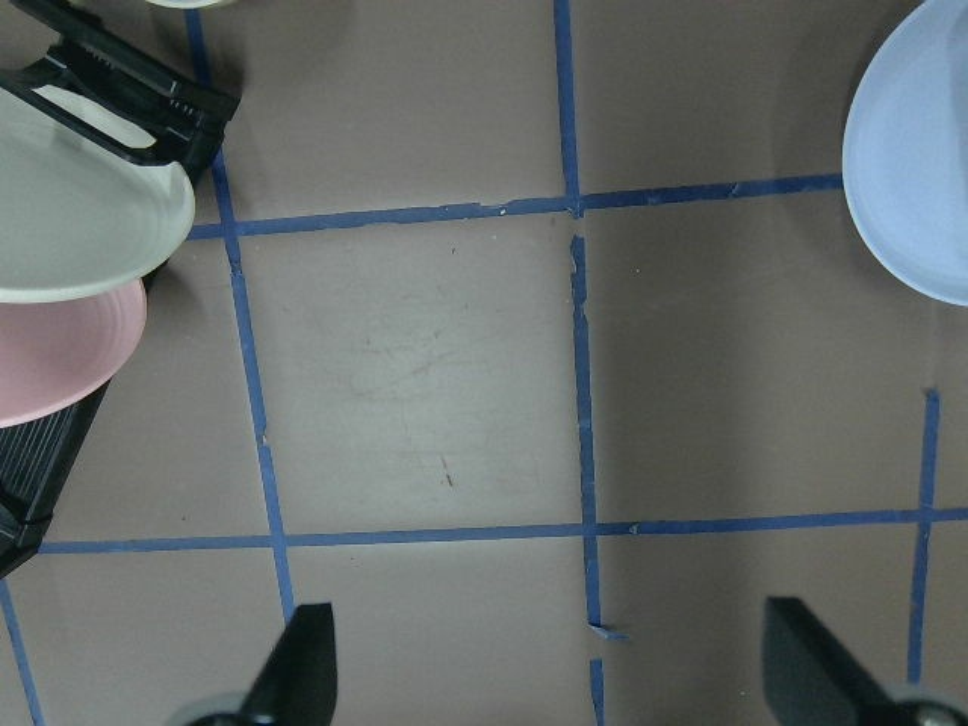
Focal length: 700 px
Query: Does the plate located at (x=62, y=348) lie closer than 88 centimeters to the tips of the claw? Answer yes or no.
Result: yes
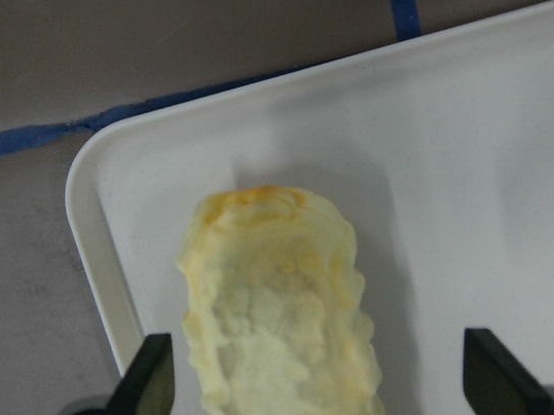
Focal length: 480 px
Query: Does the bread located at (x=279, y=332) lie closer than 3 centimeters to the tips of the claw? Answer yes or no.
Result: yes
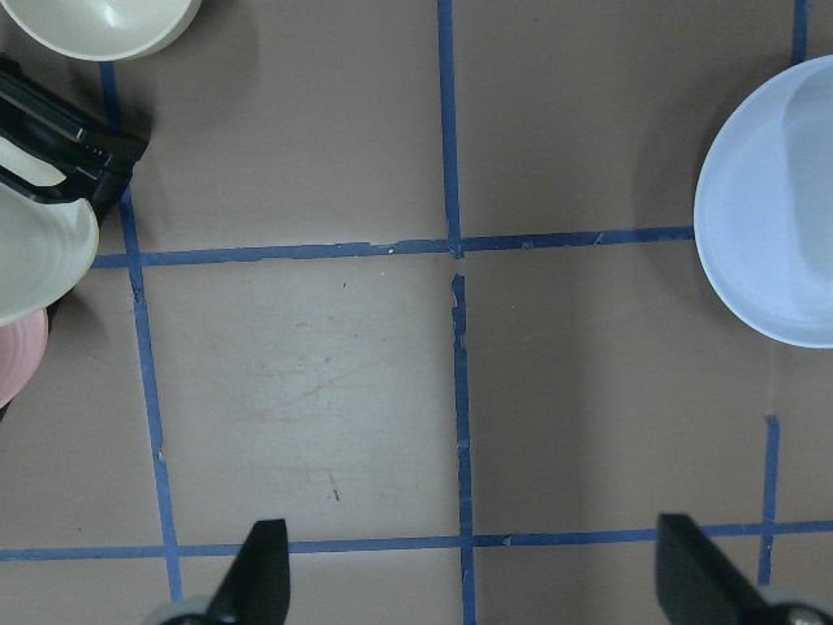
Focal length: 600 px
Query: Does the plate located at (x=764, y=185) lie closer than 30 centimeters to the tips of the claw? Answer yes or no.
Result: no
